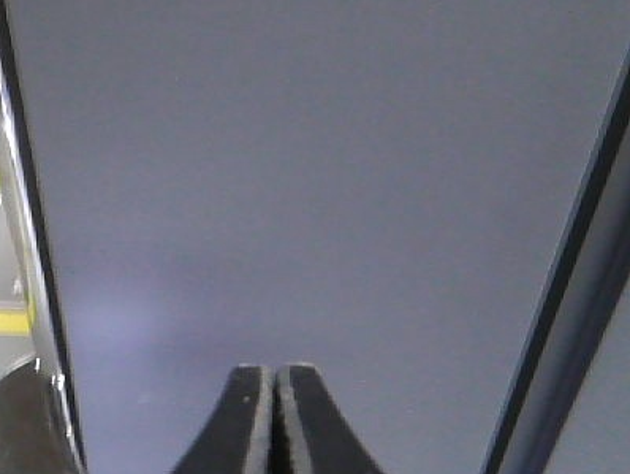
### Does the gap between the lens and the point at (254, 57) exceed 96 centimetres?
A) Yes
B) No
B

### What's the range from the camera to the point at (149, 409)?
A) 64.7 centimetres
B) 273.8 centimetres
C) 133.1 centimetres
A

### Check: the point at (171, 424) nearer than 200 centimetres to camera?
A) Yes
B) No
A

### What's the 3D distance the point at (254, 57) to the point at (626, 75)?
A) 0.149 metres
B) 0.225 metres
B

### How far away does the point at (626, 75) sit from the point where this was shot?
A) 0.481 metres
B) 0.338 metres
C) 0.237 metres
A

